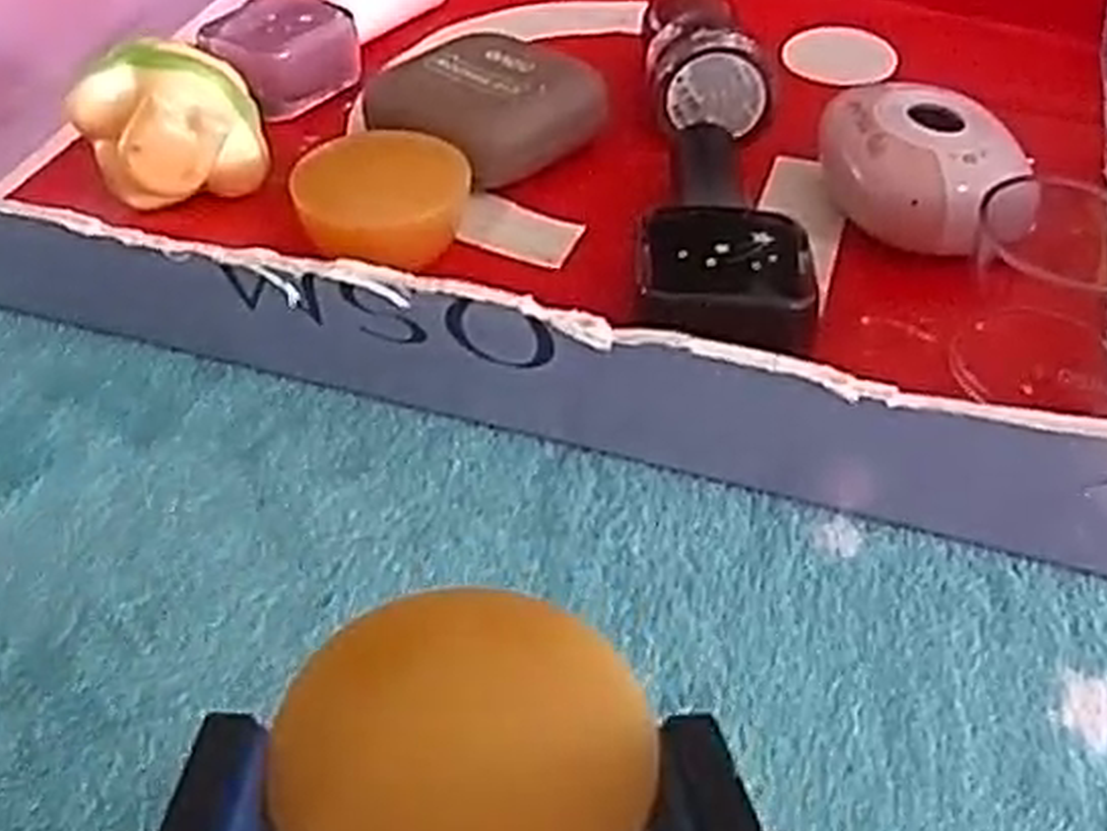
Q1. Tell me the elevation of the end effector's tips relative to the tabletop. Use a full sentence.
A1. The fingertips are 40 millimetres off the tabletop.

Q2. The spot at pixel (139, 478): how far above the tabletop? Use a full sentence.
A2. Relative to the tabletop, the height of the spot at pixel (139, 478) is 0 millimetres.

